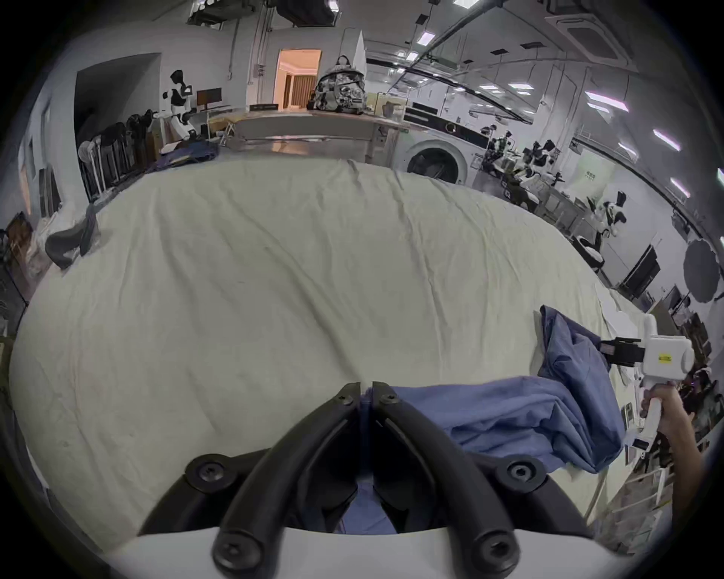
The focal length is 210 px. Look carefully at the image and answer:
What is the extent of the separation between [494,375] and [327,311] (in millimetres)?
236

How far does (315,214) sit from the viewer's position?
390 mm

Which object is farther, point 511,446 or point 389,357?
point 389,357

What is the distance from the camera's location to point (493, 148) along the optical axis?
4.799m

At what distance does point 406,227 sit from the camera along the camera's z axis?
42.2 cm

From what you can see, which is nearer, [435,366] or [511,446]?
[511,446]

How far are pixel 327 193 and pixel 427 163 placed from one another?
1058mm

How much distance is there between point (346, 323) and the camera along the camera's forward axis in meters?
0.248

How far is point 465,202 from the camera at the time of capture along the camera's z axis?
24.74 inches

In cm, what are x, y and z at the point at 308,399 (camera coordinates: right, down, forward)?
(-5.1, 10.4, 18.4)

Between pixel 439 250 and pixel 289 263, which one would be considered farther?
pixel 439 250

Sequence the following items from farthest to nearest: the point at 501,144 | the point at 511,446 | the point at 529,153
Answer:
the point at 501,144 → the point at 529,153 → the point at 511,446

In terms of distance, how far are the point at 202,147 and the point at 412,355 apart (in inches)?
39.38

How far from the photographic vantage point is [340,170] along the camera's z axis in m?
0.611

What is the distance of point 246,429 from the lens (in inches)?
5.90

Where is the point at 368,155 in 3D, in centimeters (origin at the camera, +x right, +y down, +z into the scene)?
(4.2, -83.8, 116.4)

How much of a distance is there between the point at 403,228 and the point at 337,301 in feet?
0.774

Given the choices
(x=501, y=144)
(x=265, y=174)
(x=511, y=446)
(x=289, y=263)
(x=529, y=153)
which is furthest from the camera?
(x=501, y=144)

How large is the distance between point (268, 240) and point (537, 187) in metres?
4.959

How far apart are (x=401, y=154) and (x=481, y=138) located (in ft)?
1.811

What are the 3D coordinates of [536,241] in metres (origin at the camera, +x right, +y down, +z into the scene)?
(0.612, -0.171, 0.579)

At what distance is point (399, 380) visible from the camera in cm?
21.6

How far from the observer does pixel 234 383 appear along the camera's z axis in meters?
0.173
